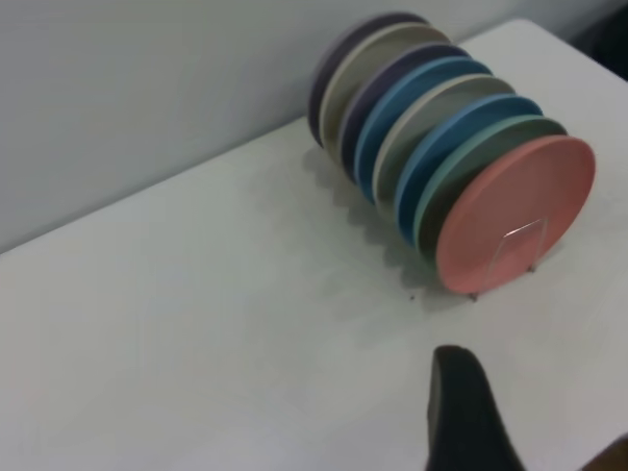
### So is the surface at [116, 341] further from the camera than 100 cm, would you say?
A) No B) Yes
A) No

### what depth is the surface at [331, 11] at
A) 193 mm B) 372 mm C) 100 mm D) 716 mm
D) 716 mm

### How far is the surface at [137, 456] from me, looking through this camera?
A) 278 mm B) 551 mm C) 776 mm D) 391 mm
B) 551 mm

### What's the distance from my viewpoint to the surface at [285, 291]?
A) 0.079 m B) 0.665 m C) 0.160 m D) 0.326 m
B) 0.665 m

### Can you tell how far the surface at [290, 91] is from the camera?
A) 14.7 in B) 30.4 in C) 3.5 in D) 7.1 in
B) 30.4 in

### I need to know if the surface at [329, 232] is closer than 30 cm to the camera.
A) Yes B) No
B) No

